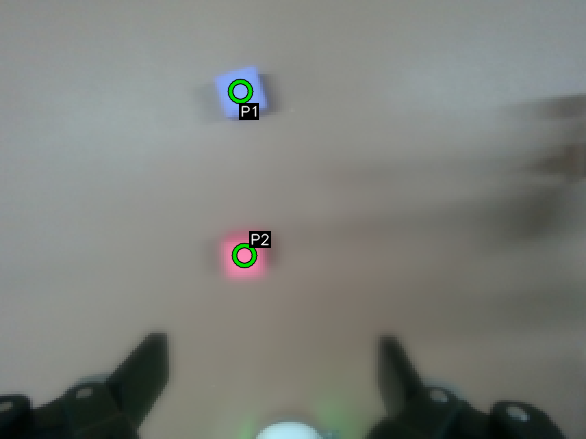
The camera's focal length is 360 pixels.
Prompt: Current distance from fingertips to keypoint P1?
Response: Approx. 43.3 centimeters.

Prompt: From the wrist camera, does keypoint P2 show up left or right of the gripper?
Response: Left.

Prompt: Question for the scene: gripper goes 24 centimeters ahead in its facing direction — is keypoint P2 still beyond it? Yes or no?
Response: Yes.

